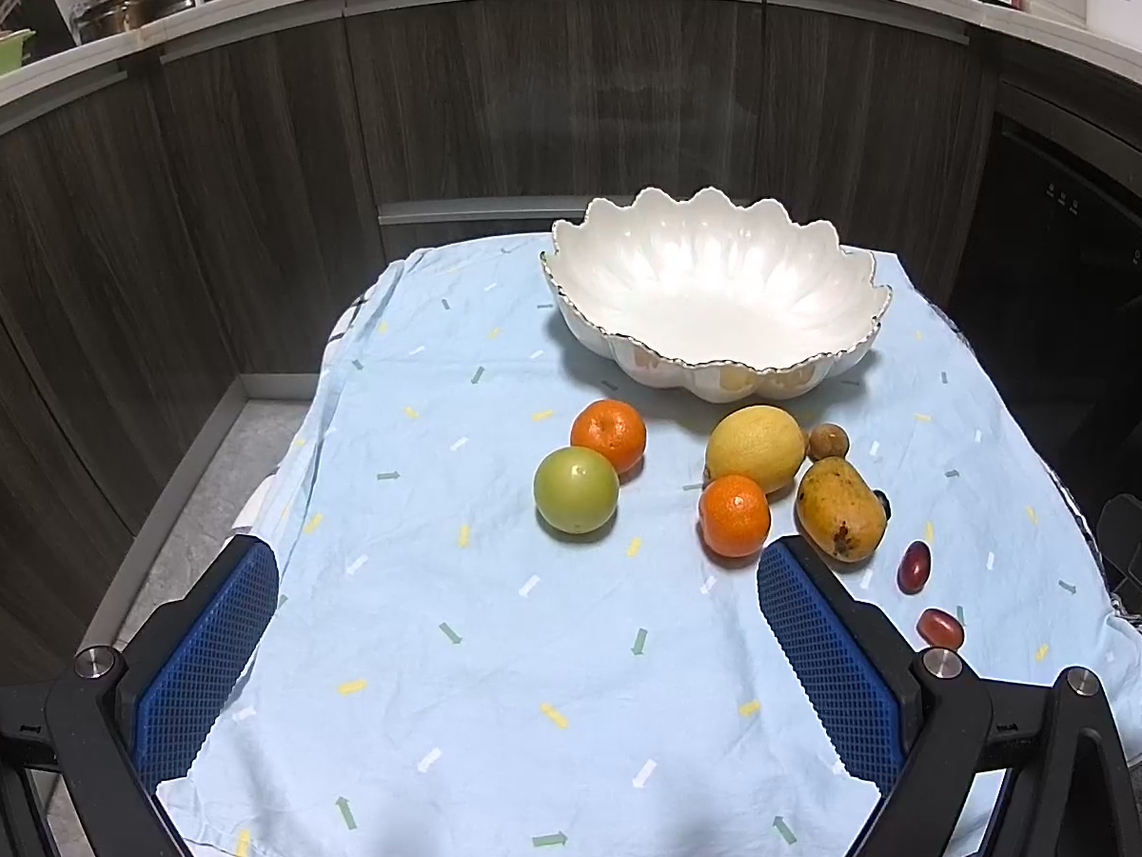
Pushing the lemon to the white scalloped bowl @ (706, 295) moves it, in depth from the camera, farther
If the robot picked up the mango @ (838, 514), it would carry it to the green apple by moving it to the left in the frame.
Carrying the mango to the light blue cloth @ (463, 686) means a horizontal move to the left in the frame.
the depth move for the green apple to reach the white scalloped bowl @ (706, 295), relative to the camera, is farther
Vertical direction of the green apple from the white scalloped bowl @ (706, 295) in the frame: down
To place the light blue cloth @ (463, 686) at the lemon, the robot would have to move it horizontally to the right in the image.
Compared with the light blue cloth @ (463, 686), the white scalloped bowl @ (706, 295) sits to the right in the photo.
